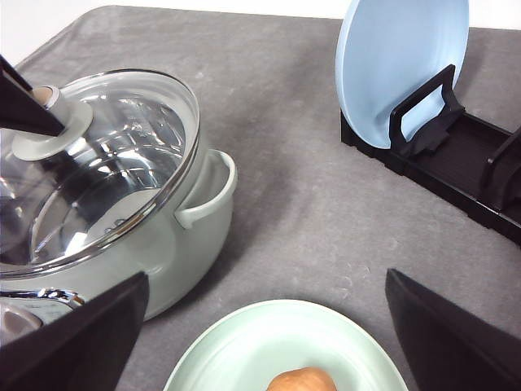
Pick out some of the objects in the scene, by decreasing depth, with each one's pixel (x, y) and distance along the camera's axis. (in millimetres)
1. black dish rack: [473, 164], 413 mm
2. light blue plate: [387, 50], 401 mm
3. light green plate: [252, 344], 333 mm

